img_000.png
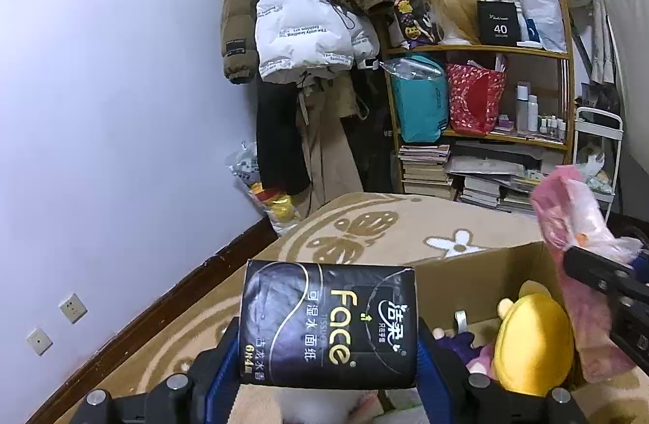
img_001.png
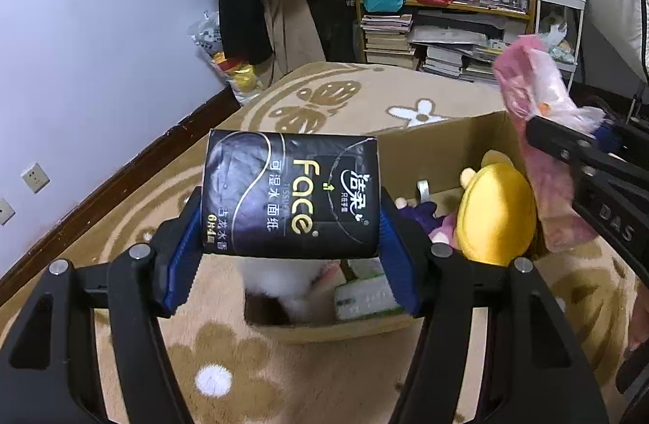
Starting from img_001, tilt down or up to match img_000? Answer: up
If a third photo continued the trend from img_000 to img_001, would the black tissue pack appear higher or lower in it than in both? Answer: higher
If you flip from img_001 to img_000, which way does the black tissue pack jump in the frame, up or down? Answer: down
